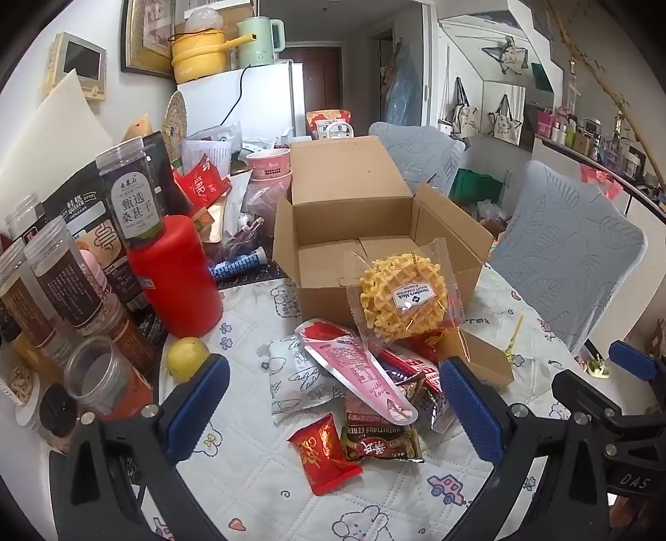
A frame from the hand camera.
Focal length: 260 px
Along the viewing direction, how far away is the pink cone-shaped packet seen at x=357, y=366 (inches)?
Approximately 8 inches.
Camera-to-lemon seen at x=188, y=358 range (inches)?
Approximately 10 inches.
Give the depth of the small red sachet seen at x=324, y=453 relative to the camera. (in inches)
Approximately 7 inches.
State how much farther from the camera the red canister seen at x=174, y=274 is than the dark cereal packet seen at x=383, y=441. (in inches)
Approximately 3 inches.
